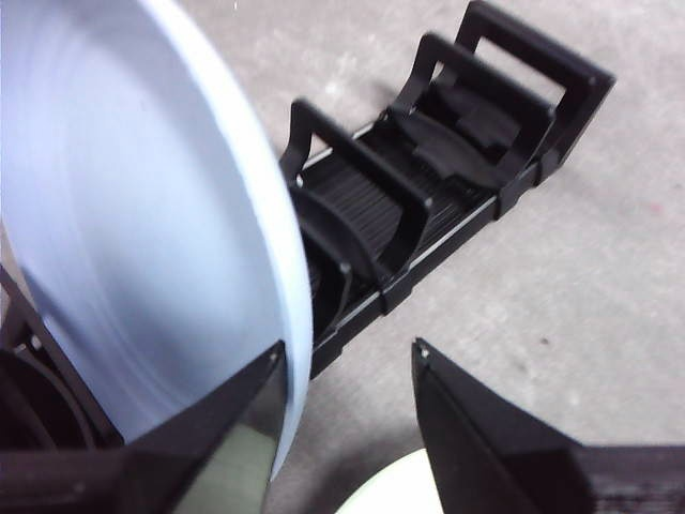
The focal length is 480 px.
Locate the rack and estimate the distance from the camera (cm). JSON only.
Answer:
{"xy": [428, 172], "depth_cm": 35.1}

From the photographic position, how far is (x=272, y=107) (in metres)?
0.387

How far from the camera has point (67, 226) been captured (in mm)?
230

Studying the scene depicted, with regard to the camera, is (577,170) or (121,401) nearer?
(121,401)

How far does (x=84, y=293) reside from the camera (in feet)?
0.797

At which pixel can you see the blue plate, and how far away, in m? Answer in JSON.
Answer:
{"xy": [119, 225], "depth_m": 0.205}

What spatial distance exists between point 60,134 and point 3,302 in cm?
12.9

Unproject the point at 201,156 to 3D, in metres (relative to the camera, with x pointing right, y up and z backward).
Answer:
(-0.047, 0.032, -0.152)

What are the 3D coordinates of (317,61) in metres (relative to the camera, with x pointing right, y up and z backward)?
(-0.029, 0.172, -0.426)

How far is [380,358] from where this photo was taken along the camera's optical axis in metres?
0.278

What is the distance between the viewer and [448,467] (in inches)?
4.00

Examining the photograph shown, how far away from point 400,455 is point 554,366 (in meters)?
0.107

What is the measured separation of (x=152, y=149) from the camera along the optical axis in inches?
6.73

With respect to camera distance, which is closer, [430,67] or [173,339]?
[173,339]

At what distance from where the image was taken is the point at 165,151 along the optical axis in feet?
0.546

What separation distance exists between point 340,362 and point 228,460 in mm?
189

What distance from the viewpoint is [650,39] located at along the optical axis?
503 millimetres

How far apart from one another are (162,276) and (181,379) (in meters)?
0.048
